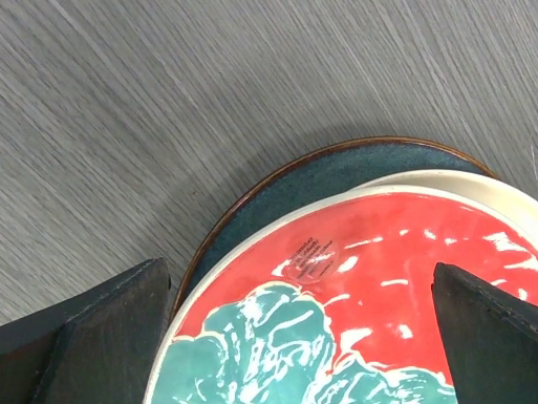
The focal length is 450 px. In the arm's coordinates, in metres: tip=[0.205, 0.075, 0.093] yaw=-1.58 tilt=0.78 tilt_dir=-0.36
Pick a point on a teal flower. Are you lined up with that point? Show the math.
Teal flower: at (259, 403)
Going straight down, the gripper lands at: (269, 248)
Error right in the picture ≈ -0.002 m
Error up in the picture ≈ -0.074 m
Picture right, in the arm's axes = (cos(yaw), sin(yaw)) = (cos(-1.58), sin(-1.58)) = (-0.009, -1.000)
Picture up, in the arm's axes = (-sin(yaw), cos(yaw)) = (1.000, -0.009)
Move = error right × picture right + error up × picture up = -0.002 × (-0.009, -1.000) + (-0.074) × (1.000, -0.009) = (-0.074, 0.003) m
Target = tip + move = (0.205, 0.075) + (-0.074, 0.003) = (0.131, 0.078) m
Length of the move = √((-0.074)² + 0.003²) = 0.074 m
Lined up (within 0.02 m)? 0.074 ≥ 0.02, so no
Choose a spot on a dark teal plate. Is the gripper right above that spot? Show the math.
Dark teal plate: at (339, 167)
Going straight down, the gripper lands at: (269, 248)
Error right in the picture ≈ 0.040 m
Error up in the picture ≈ 0.031 m
Picture right, in the arm's axes = (cos(yaw), sin(yaw)) = (cos(-1.58), sin(-1.58)) = (-0.009, -1.000)
Picture up, in the arm's axes = (-sin(yaw), cos(yaw)) = (1.000, -0.009)
Move = error right × picture right + error up × picture up = 0.040 × (-0.009, -1.000) + 0.031 × (1.000, -0.009) = (0.031, -0.040) m
Target = tip + move = (0.205, 0.075) + (0.031, -0.040) = (0.236, 0.035) m
Length of the move = √(0.031² + (-0.040)²) = 0.051 m
Lined up (within 0.02 m)? 0.051 ≥ 0.02, so no
